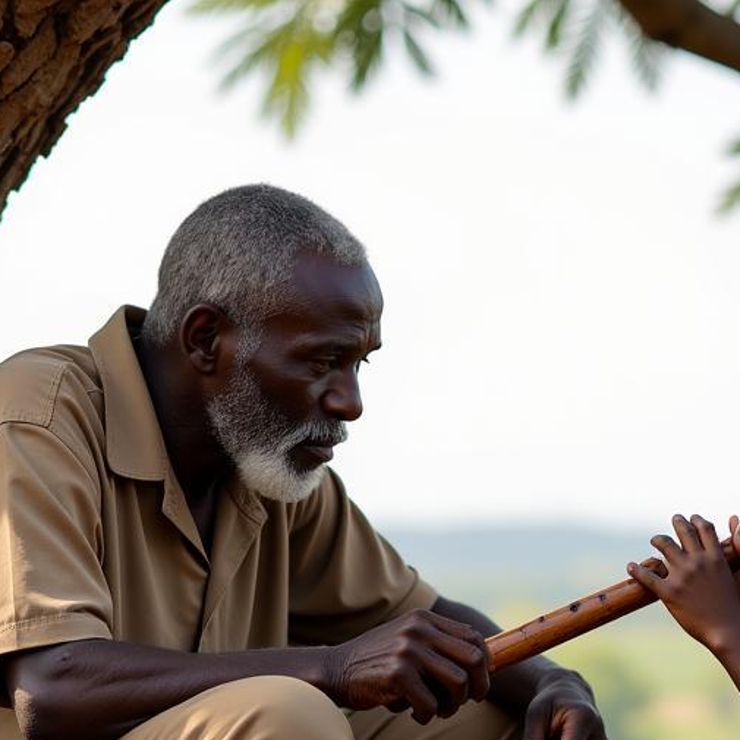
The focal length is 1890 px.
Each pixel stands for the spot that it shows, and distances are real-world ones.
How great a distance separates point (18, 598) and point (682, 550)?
1.12 meters

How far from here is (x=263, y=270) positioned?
3.62 metres

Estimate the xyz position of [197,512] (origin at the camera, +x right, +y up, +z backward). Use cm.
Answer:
(-34, -28, -371)

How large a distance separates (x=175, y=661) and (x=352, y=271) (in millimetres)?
908

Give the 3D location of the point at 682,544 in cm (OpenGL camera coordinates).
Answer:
(54, -30, -323)

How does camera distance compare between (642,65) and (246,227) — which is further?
(642,65)

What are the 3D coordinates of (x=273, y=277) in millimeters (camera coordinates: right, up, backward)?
(-181, 172, -3614)

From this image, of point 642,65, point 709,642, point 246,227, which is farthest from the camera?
point 642,65

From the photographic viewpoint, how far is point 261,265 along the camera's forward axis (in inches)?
143

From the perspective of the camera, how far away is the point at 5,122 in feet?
12.7

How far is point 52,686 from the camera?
3.06 m

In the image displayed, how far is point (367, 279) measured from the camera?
3.73 m

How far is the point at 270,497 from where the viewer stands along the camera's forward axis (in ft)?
12.1

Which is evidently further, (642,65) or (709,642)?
(642,65)

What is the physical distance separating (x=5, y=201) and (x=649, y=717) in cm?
7020

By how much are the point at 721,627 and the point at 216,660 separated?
85 centimetres

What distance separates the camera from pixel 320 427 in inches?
143

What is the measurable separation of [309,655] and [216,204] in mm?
985

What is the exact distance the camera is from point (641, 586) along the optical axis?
3275mm

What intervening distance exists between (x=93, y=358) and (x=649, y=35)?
11.1 ft

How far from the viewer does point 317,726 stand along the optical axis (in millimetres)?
2993

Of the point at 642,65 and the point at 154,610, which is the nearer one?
the point at 154,610

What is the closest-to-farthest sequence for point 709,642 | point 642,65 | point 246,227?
point 709,642 → point 246,227 → point 642,65
